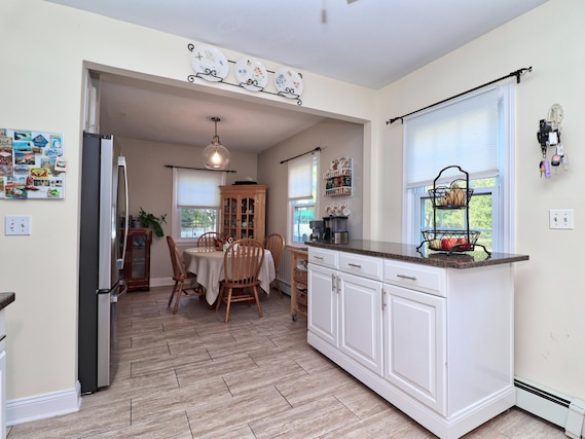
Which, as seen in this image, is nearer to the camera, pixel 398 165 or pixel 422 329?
pixel 422 329

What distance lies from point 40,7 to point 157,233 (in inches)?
145

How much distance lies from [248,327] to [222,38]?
2731 mm

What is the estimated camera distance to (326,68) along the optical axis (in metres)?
2.64

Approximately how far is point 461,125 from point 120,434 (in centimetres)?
300

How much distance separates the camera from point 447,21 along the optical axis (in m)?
1.96

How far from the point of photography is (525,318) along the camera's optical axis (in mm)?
1838

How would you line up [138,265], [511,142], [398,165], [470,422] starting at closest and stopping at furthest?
[470,422] → [511,142] → [398,165] → [138,265]

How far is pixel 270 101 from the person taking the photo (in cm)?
260

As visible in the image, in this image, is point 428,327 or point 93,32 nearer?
point 428,327

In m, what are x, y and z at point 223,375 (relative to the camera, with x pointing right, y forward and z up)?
(-0.52, 2.27, -1.18)

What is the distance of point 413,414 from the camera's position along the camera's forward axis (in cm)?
168

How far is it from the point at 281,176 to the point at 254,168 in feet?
3.73

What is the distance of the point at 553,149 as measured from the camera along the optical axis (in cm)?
171

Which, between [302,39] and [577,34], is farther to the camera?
[302,39]

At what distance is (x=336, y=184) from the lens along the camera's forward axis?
3.57m

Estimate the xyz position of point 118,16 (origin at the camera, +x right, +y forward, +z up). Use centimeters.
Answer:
(-116, 204, 136)

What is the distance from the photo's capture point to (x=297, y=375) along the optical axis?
2246 millimetres

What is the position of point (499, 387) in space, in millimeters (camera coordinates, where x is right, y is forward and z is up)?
(1241, 1723, -1004)

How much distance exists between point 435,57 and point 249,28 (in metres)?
1.52

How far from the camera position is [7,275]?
1.79m

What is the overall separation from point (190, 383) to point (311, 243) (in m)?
1.44

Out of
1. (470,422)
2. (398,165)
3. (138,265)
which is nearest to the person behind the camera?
(470,422)
